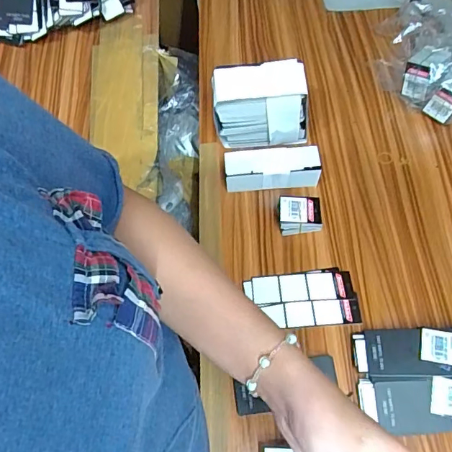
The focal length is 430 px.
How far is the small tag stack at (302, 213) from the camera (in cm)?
54.6
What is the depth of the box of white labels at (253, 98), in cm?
57.3
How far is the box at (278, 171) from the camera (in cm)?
56.9
